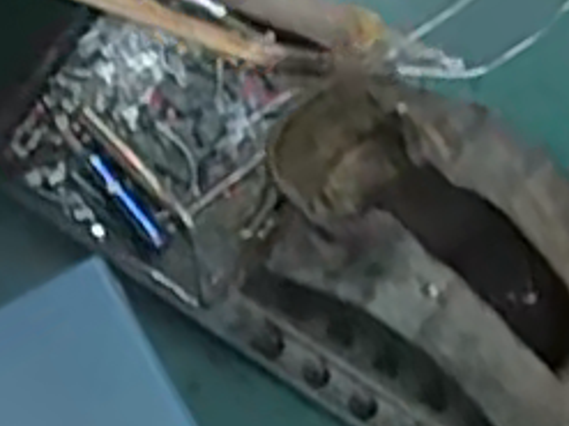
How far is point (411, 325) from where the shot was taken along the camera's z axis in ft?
0.820

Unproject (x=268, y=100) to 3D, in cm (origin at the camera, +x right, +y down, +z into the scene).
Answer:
(-0.4, -2.8, 32.0)

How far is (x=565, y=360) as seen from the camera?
0.281 metres

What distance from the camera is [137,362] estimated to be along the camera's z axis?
0.240 metres

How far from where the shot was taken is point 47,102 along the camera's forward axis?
0.312 meters

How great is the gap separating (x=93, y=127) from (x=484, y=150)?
9.9 centimetres

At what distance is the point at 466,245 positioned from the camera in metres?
0.262

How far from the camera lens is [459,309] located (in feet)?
0.831

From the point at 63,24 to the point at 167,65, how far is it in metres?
0.027

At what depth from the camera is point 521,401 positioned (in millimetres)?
276

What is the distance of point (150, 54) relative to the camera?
1.038 ft

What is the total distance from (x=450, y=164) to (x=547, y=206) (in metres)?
0.021

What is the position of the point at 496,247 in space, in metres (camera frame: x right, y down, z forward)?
(0.041, 0.007, 0.262)

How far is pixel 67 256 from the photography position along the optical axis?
0.302 meters

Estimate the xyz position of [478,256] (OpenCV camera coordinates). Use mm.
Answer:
(38, 9, 262)

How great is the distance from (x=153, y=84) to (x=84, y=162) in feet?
0.086
